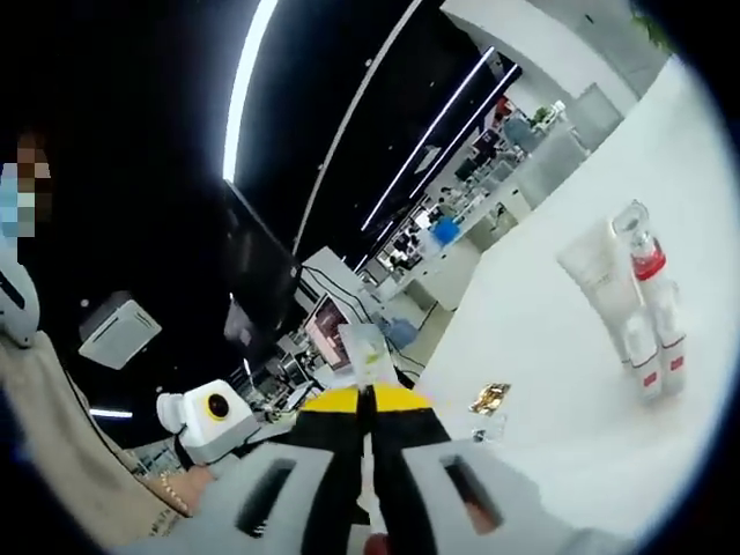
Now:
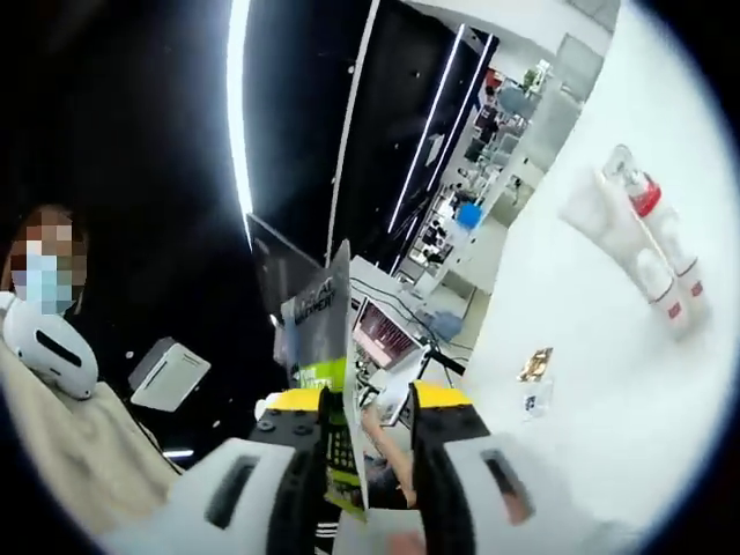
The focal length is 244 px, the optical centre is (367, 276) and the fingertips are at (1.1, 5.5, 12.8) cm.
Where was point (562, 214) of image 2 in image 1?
[558, 256]
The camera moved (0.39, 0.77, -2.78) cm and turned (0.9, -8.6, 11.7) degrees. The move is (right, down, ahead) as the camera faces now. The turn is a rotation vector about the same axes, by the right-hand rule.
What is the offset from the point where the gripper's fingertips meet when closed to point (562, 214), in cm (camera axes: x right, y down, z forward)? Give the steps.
Match in image 1: (558, 256)
Lens distortion: too large to triangulate
Depth by eye: about 15.7 cm
Right of the camera: about 17.0 cm
Down from the camera: about -5.5 cm
Offset = (right, down, depth) - fingertips = (17.0, -5.5, 15.7) - (1.1, 5.5, 12.8) = (15.9, -11.0, 2.9) cm
Is that point where the fingertips would close? no
